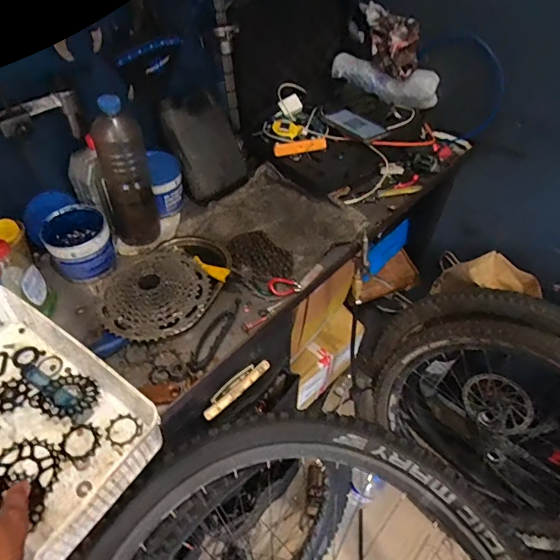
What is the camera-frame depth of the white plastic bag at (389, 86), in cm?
100.0
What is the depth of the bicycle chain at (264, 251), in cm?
77.7
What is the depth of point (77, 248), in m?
0.69
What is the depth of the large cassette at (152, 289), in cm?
68.5
